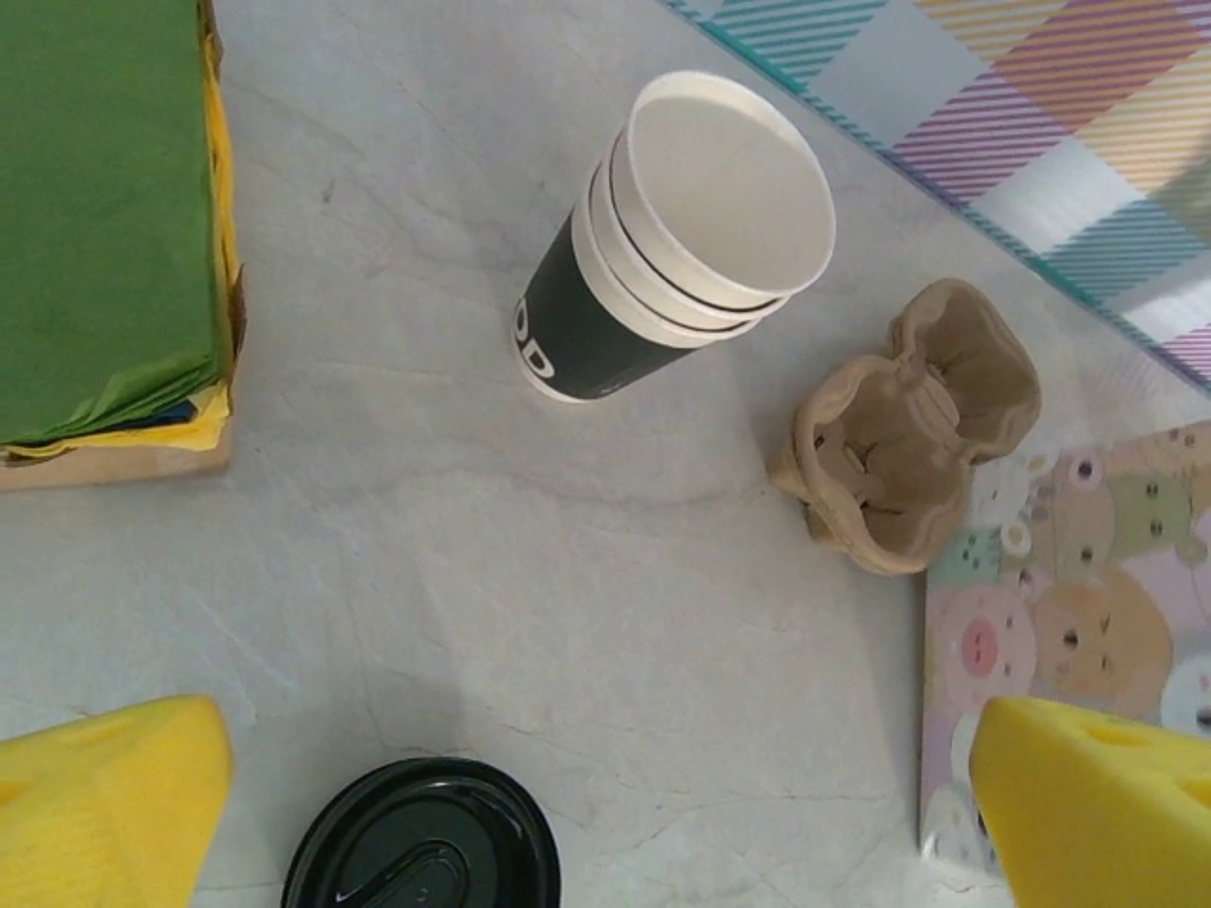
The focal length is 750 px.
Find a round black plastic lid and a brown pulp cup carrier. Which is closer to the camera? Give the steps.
Round black plastic lid: pixel (426, 833), depth ≈ 26.3 cm
Brown pulp cup carrier: pixel (890, 436), depth ≈ 42.4 cm
Depths: 26.3 < 42.4
Closer: round black plastic lid
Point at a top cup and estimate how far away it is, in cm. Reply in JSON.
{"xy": [721, 188], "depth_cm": 27.5}
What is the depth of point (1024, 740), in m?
0.08
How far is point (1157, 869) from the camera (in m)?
0.07
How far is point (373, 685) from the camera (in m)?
0.29
